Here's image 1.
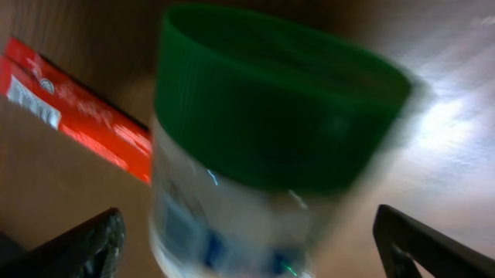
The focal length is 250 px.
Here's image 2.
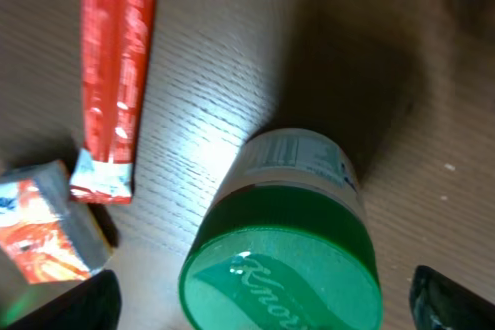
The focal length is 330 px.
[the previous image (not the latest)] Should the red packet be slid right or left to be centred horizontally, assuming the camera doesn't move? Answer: right
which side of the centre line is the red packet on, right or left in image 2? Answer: left
